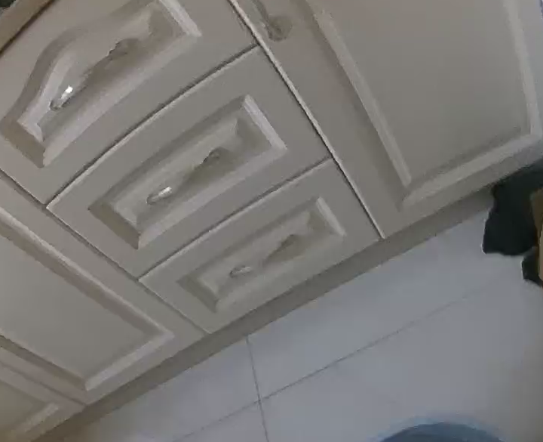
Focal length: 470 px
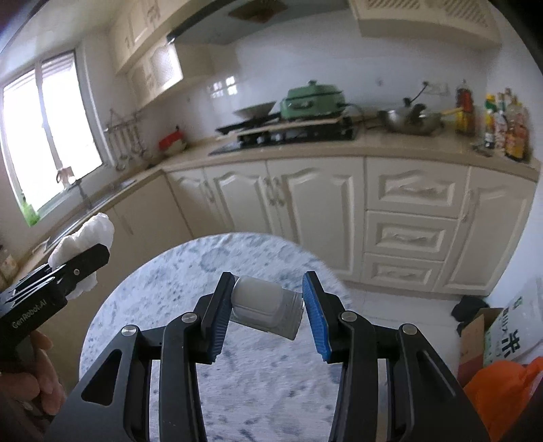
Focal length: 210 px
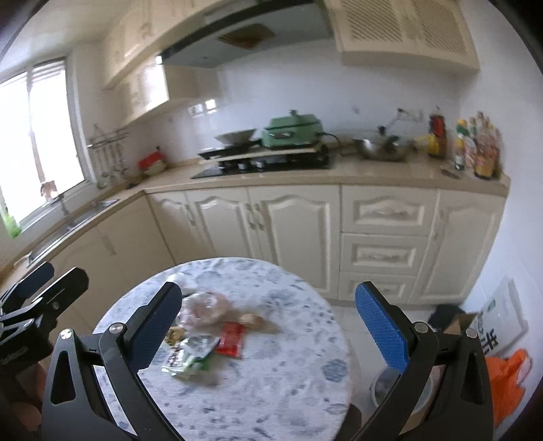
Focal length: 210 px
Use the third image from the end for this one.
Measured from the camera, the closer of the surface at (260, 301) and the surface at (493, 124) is the surface at (493, 124).
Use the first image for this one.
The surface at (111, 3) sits 0.523 m from the camera.
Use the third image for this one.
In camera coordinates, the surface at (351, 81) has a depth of 0.953 m.
